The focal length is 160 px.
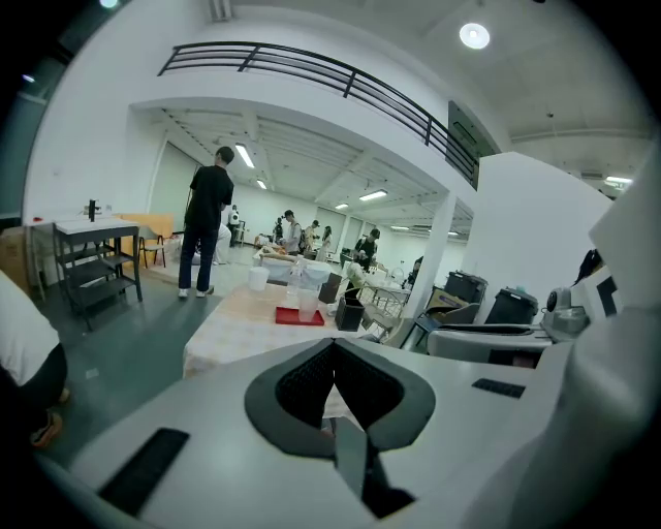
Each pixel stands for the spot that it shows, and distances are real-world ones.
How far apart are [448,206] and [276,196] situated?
4.881 meters

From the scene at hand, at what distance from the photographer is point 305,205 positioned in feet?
16.919

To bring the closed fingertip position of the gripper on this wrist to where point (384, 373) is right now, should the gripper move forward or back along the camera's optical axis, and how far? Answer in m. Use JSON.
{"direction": "back", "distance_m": 0.048}

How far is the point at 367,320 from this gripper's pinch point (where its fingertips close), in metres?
0.923

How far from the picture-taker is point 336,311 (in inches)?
27.25

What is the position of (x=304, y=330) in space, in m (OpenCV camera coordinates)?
(-0.105, 0.247, 0.546)

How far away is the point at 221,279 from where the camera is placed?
2557 millimetres

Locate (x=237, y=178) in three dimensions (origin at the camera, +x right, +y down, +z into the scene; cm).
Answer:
(-316.9, -283.9, 432.5)

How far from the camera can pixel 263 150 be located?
274.9cm

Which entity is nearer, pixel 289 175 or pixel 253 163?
pixel 253 163

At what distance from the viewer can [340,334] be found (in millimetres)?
577

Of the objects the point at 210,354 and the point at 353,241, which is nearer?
the point at 210,354

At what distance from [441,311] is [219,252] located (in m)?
4.166

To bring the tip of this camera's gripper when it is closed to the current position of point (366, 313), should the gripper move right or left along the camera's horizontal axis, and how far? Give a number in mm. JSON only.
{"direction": "right", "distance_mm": 211}

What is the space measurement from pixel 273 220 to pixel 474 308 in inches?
216.19

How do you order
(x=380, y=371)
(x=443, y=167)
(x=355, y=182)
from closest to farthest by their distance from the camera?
(x=380, y=371) → (x=443, y=167) → (x=355, y=182)

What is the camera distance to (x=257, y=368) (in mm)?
64

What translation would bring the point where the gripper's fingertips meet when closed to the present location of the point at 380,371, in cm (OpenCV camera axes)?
(1.5, -0.2, -4.6)

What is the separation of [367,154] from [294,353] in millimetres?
2870

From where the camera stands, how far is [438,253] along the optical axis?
2.381m

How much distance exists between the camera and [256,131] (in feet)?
6.571

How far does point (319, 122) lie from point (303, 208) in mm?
3777

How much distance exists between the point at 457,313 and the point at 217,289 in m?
3.105

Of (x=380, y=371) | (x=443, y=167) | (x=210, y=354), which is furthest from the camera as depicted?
(x=443, y=167)

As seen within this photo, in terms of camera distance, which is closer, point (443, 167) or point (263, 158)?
point (443, 167)

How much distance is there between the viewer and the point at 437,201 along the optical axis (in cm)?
293.6

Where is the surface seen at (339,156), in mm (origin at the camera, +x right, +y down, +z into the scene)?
(132, -2082, 2678)
